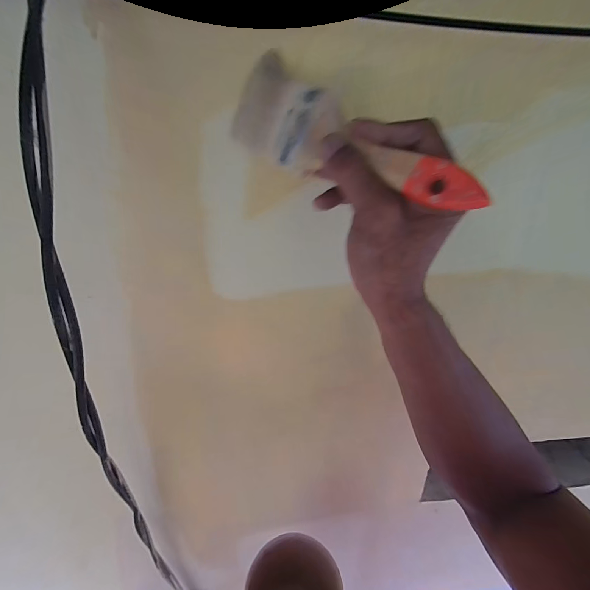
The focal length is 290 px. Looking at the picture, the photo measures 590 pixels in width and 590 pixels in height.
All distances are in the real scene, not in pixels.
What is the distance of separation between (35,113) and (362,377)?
1.250 ft

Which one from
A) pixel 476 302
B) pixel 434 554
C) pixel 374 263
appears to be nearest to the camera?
pixel 374 263

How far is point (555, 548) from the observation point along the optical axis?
0.207 m

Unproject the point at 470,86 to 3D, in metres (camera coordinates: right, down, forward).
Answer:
(0.157, -0.187, 0.263)

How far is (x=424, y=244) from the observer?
0.632ft

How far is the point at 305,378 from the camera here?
361 millimetres

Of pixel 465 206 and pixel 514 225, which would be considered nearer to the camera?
pixel 465 206

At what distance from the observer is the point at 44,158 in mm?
194

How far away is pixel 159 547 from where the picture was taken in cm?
46.8

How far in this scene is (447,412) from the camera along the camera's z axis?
0.250 metres

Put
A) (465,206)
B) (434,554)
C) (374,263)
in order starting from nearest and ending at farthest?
(465,206) → (374,263) → (434,554)

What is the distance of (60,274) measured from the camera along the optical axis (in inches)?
8.29

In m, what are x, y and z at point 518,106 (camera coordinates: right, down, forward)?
(0.209, -0.175, 0.273)

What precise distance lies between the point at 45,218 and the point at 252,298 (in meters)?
0.183

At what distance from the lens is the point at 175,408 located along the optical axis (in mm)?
368

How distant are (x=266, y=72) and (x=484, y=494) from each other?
398mm

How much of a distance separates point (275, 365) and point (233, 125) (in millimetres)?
251

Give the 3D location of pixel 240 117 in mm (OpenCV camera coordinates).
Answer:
(-46, -151, 250)

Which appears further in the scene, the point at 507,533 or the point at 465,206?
the point at 507,533

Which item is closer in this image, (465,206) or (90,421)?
(465,206)

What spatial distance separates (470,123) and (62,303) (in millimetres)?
381

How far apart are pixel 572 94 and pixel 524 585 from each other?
1.375ft

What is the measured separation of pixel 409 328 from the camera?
0.226 meters
